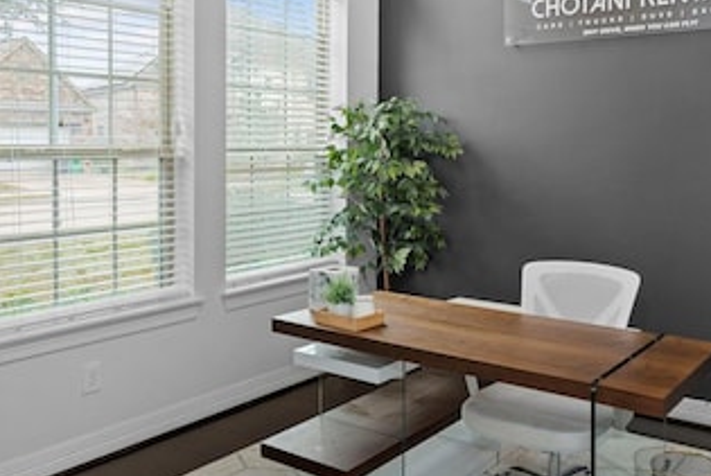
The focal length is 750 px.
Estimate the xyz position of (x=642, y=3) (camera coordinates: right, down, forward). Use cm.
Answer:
(140, -114, 343)

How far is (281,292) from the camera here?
13.8 ft

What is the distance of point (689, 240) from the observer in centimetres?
344

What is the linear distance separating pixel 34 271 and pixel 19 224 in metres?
0.21

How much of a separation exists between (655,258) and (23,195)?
2.81 meters

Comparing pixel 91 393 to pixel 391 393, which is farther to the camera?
pixel 91 393

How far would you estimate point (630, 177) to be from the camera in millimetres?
3595

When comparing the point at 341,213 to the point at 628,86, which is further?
the point at 341,213

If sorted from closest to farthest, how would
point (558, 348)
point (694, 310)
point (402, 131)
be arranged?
1. point (558, 348)
2. point (694, 310)
3. point (402, 131)

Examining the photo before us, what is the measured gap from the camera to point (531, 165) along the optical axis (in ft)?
13.0

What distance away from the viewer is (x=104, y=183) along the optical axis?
348 cm

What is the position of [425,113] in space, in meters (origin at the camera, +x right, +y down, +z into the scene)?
(0.41, -0.72, 4.30)

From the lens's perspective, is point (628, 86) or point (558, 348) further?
point (628, 86)

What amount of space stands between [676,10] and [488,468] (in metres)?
2.22

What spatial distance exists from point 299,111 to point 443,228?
3.51ft

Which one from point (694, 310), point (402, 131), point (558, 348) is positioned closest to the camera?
point (558, 348)

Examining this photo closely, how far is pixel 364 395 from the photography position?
112 inches

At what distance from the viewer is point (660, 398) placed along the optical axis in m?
1.98

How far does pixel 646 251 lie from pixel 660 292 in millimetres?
204

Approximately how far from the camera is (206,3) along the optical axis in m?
3.62

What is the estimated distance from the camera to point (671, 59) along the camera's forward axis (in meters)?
3.39

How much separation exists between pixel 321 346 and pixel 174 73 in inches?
62.3

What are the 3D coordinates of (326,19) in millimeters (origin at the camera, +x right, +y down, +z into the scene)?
(-168, -1278, 4340)
